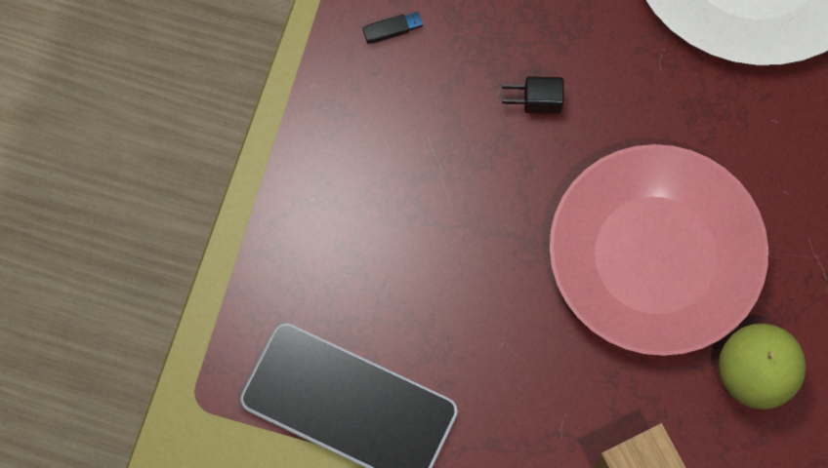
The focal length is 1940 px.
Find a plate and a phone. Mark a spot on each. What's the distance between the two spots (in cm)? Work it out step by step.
Plate: pixel (659, 250), depth ≈ 152.1 cm
Phone: pixel (347, 403), depth ≈ 148.1 cm
Difference in the image plane ≈ 27.1 cm
Depth difference = 152.1 − 148.1 = 4.0 cm
Total distance = √(difference in the image plane² + depth difference²) = √(27.1² + 4.0²) = 27.4 cm
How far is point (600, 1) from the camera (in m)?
1.582
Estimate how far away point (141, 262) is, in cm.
218.2
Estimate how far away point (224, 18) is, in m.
2.263
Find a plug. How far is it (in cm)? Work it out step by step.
Location: (392, 27)
Opposite edges: (364, 35), (420, 19)
Size in pixels = √((420 − 364)² + (35 − 19)²) = 58 px
Actual size ≈ 4.8 cm
Depth = focal length × actual size ÷ size in pixels = 1940 × 4.8 ÷ 58 = 160.6 cm
